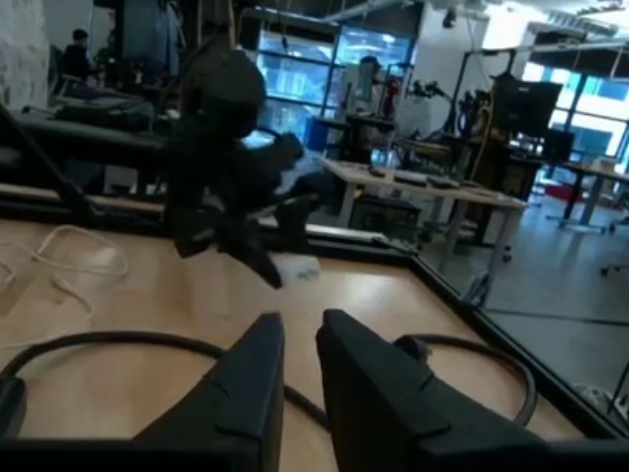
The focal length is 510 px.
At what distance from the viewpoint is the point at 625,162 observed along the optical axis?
567.0cm

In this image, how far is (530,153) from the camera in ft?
13.207

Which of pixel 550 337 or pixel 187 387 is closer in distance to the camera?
pixel 187 387

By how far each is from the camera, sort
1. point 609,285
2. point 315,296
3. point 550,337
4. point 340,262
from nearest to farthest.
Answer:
point 315,296
point 340,262
point 550,337
point 609,285

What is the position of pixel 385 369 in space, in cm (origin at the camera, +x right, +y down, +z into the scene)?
(1.0, 2.0, 7.7)

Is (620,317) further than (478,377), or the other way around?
(620,317)

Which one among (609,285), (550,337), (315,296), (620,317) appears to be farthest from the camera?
(609,285)

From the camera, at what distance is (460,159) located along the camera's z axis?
4.007 metres

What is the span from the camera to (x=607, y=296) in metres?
4.131

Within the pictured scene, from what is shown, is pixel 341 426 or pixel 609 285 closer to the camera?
pixel 341 426

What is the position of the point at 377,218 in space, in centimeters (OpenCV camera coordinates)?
(39.8, -11.0, 337.4)

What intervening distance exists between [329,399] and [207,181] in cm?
46.0

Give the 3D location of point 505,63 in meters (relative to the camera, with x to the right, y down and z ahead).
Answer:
(2.029, -1.861, 5.740)

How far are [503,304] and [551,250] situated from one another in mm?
1945

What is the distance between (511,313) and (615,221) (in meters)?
2.782

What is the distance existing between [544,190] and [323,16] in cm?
315.6

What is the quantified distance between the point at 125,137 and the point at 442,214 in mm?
3607

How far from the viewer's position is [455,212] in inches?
142.21

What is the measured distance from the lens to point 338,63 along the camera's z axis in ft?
18.054

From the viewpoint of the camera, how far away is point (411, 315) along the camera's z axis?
0.637 meters

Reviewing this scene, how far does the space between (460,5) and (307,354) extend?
5837 millimetres

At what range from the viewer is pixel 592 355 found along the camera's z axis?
306.4 centimetres

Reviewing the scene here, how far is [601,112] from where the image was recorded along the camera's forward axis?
5.801 meters
